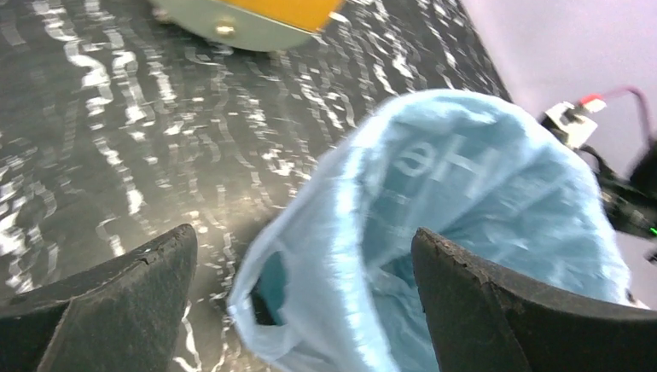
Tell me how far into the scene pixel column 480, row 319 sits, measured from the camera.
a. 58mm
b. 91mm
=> b. 91mm
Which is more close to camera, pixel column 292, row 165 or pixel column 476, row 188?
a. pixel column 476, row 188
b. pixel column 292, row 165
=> a. pixel column 476, row 188
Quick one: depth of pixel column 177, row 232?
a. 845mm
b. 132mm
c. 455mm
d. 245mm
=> b. 132mm
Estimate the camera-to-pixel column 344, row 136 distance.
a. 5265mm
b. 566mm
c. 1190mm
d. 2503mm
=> b. 566mm
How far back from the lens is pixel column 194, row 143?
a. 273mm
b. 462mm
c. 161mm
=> b. 462mm
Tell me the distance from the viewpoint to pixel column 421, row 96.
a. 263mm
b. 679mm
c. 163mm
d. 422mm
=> a. 263mm
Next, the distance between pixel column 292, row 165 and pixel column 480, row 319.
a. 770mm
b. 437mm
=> b. 437mm
